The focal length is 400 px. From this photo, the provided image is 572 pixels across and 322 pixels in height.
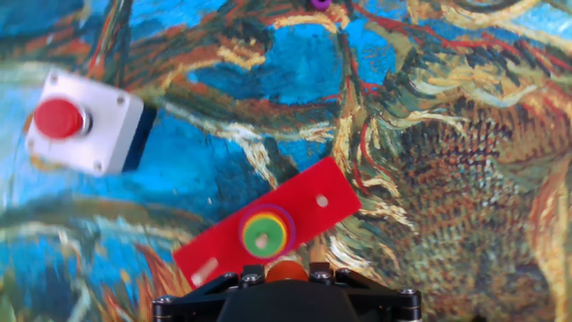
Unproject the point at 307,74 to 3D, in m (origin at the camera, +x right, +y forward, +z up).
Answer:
(0.017, 0.383, 0.087)

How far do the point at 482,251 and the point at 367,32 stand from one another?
0.763 feet

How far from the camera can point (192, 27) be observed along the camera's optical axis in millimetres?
384

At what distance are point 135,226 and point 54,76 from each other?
15.0cm

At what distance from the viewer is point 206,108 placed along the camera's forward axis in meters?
0.385

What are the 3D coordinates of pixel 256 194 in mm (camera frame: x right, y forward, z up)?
(-31, 384, -27)

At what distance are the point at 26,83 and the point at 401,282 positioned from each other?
405 mm

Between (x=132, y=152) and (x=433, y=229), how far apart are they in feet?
0.938

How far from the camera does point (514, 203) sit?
0.381 meters

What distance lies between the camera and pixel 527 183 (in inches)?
14.97

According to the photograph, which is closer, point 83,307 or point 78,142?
point 78,142

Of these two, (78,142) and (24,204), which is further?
(24,204)

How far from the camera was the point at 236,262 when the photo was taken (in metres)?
0.377

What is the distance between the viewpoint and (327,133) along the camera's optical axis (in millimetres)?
383

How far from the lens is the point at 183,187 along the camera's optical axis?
385 mm

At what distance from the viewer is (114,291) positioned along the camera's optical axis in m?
0.388

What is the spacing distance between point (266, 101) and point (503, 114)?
0.223 m

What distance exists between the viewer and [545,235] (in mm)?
381

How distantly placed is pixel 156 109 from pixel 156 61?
0.150 feet

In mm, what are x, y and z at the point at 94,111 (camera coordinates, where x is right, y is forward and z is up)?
(-154, 321, 44)
